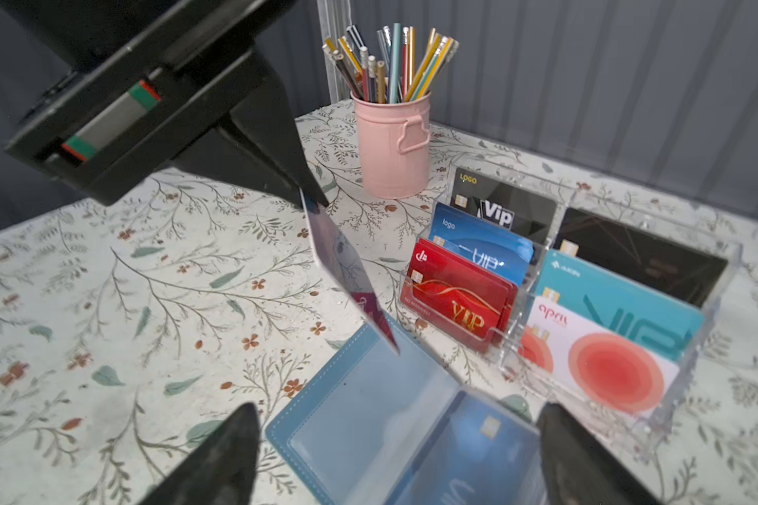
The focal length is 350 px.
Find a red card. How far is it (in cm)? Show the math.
Pixel: (452, 288)
Edge pixels: (407, 272), (507, 322)
Apparent span = √((507 − 407)² + (322 − 272)²) = 112 px
Real span ≈ 9.1 cm
Distance from the camera = focal length × real span / apparent span = 350 × 9.1 / 112 = 28.4 cm
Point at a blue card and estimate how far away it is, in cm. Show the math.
Pixel: (482, 243)
Edge pixels: (432, 222), (528, 265)
Apparent span = √((528 − 432)² + (265 − 222)²) = 105 px
Real span ≈ 8.5 cm
Distance from the camera = focal length × real span / apparent span = 350 × 8.5 / 105 = 28.3 cm
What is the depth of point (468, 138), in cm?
57.2
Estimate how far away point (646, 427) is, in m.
0.226
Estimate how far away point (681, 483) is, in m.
0.203
